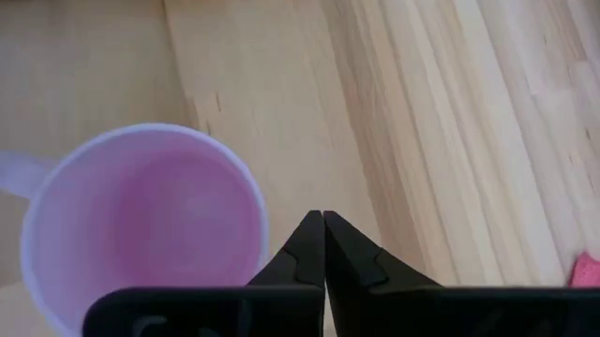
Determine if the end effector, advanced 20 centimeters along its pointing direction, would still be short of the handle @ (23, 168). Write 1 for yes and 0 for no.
0
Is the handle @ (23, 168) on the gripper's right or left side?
left
